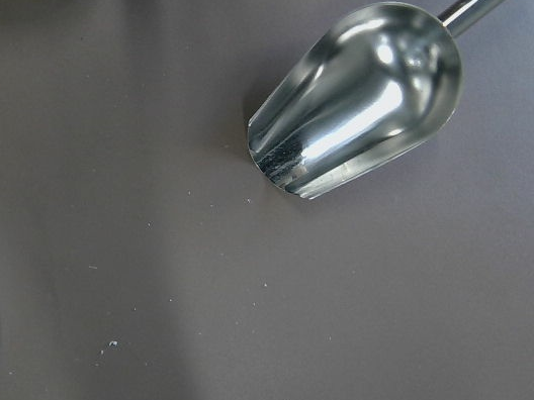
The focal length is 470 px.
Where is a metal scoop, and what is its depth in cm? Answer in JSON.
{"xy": [375, 88], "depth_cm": 31.7}
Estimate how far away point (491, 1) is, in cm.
29.3
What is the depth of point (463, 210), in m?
0.341
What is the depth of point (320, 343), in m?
0.341
